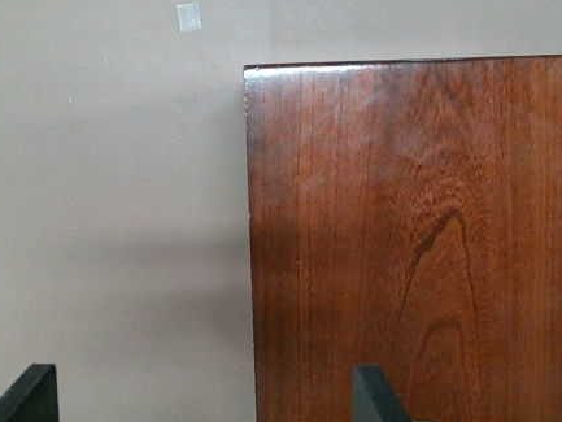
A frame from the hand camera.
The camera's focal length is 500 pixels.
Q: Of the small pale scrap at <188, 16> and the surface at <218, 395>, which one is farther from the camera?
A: That's the surface at <218, 395>.
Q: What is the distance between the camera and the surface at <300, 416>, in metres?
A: About 0.415 metres.
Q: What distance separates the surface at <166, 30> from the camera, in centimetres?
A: It's about 55.0 centimetres away.
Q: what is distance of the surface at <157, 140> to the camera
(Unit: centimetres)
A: 57.1 centimetres, roughly.
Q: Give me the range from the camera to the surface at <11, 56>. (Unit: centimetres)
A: The depth is 53.9 centimetres.
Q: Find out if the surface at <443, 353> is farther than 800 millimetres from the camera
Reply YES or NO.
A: NO
